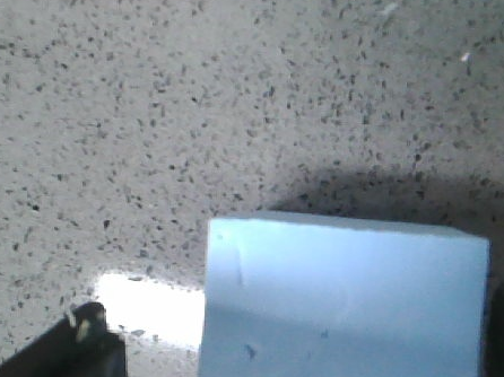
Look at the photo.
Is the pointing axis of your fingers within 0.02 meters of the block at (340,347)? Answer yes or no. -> Yes.
